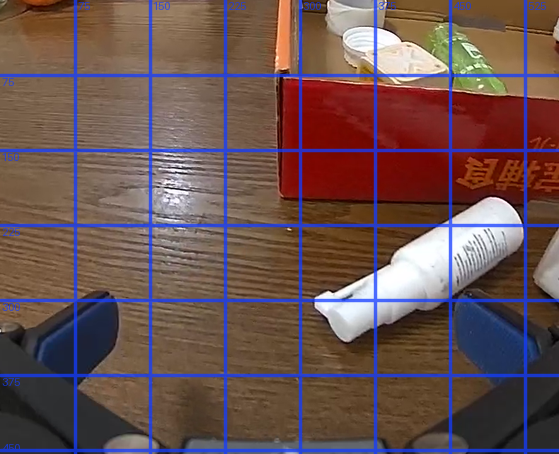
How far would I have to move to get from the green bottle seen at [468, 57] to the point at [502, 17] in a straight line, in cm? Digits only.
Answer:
14.6
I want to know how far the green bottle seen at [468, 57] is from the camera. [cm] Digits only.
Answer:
30.2
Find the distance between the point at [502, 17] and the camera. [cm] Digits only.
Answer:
40.3
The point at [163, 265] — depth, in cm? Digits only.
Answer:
23.3
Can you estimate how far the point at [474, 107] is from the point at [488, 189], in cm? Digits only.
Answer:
5.5
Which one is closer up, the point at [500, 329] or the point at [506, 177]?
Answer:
point at [500, 329]
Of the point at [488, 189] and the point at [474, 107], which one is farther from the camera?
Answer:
point at [488, 189]
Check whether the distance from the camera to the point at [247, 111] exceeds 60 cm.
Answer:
No.
